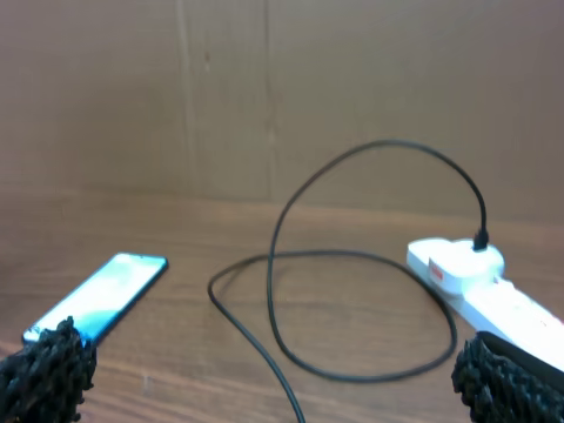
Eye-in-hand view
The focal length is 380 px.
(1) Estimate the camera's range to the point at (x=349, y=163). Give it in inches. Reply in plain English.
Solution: Approximately 24.0 in.
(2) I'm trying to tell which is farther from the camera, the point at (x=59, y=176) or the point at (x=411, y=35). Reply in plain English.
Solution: The point at (x=59, y=176) sits farther back.
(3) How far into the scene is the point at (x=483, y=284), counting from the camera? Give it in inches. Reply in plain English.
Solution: That's 14.7 in.
